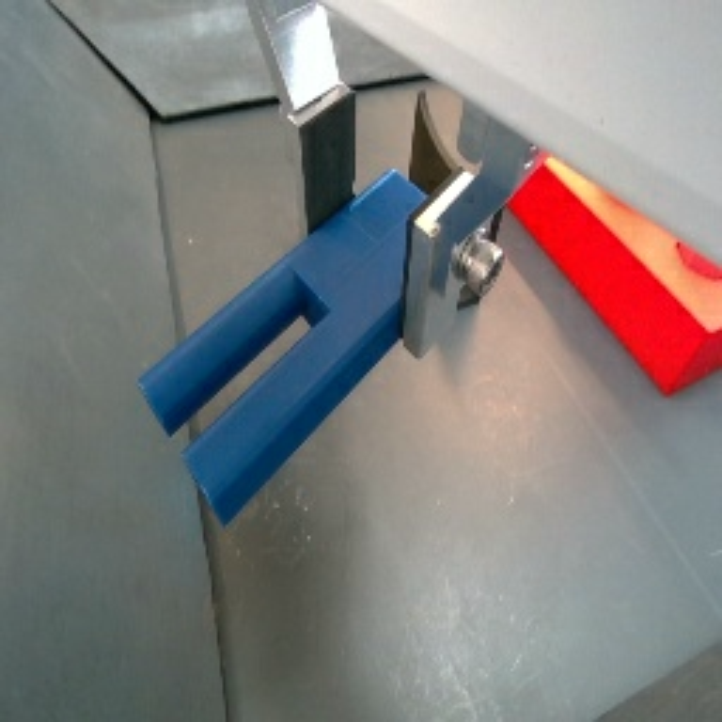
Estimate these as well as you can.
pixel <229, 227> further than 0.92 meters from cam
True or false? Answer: false
